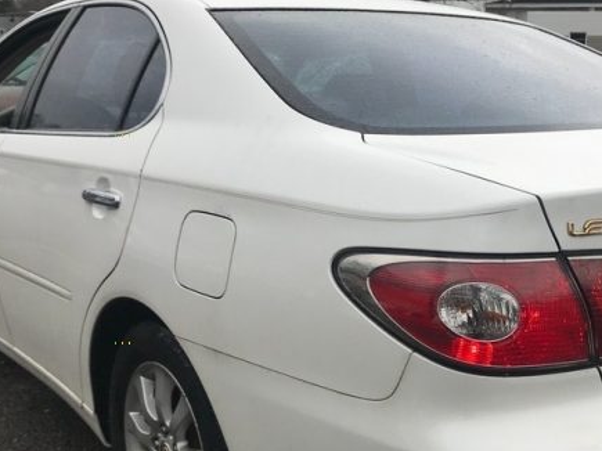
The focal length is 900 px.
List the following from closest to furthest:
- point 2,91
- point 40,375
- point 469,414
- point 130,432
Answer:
point 469,414 → point 130,432 → point 40,375 → point 2,91

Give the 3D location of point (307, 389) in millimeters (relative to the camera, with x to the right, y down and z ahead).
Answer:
(14, 322, 1763)

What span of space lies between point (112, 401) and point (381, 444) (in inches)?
46.6

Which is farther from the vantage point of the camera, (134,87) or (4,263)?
(4,263)

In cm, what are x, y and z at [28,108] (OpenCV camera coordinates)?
(-96, -41, 335)

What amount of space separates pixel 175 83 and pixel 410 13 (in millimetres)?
834

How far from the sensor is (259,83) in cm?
223

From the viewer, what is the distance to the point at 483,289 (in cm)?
159

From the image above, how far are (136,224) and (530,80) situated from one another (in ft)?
3.79

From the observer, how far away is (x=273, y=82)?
7.34 feet

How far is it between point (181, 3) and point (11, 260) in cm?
110

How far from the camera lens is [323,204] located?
180 cm

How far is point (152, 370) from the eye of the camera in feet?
7.81

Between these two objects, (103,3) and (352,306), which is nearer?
(352,306)

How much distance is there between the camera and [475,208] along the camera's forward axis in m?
1.59

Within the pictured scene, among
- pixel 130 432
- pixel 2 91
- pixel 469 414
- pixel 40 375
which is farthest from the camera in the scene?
pixel 2 91

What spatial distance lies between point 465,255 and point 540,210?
6.2 inches

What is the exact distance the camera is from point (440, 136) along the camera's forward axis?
6.64ft

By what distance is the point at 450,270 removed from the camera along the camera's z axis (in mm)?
1596

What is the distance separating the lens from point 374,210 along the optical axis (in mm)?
1698

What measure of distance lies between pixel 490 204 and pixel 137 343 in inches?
45.4

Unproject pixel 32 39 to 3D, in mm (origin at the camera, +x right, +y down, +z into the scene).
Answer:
(-1026, -713, 3641)
